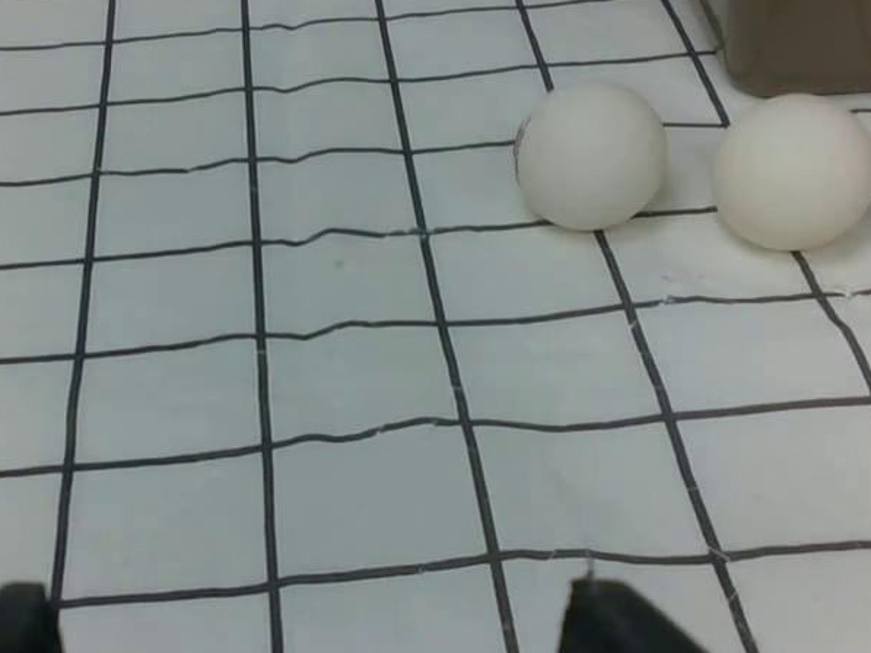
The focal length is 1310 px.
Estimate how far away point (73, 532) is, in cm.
29.8
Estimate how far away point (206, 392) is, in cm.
32.6
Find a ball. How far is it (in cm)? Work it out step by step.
Pixel: (588, 145)
Opposite edges: (514, 156), (664, 156)
Size in pixels = 664 − 514 = 150 px
Real size ≈ 3.9 cm
Depth = focal length × real size ÷ size in pixels = 1310 × 3.9 ÷ 150 = 34.1 cm
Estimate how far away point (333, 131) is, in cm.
40.4
